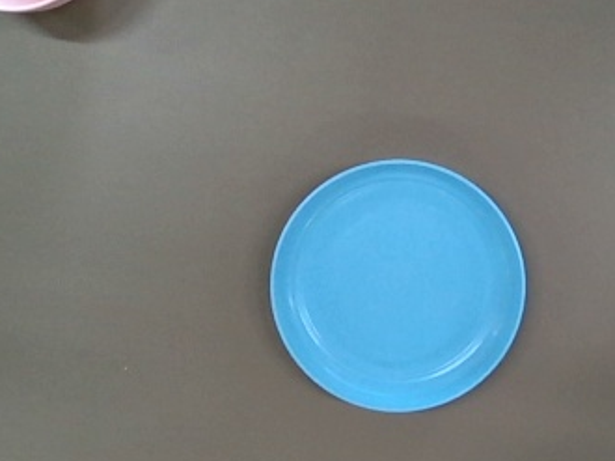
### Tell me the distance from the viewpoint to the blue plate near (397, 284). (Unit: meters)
I'd estimate 0.576 m.

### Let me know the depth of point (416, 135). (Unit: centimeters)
Close to 56.9 cm.

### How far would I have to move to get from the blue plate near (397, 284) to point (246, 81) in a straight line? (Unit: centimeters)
19.9 cm or so.

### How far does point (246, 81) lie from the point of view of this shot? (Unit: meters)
Depth: 0.585 m.

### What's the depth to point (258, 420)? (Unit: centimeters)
I'd estimate 60.5 cm.

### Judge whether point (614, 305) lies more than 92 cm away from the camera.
nope

